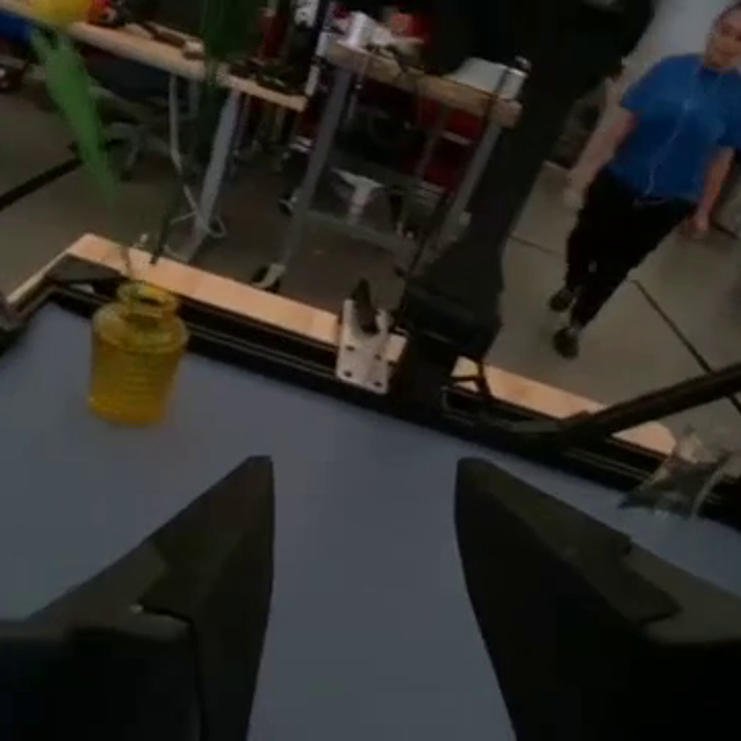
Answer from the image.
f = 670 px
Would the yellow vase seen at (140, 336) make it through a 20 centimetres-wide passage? Yes.
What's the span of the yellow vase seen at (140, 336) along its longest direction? 11 centimetres.
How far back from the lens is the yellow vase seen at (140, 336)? 50 centimetres.
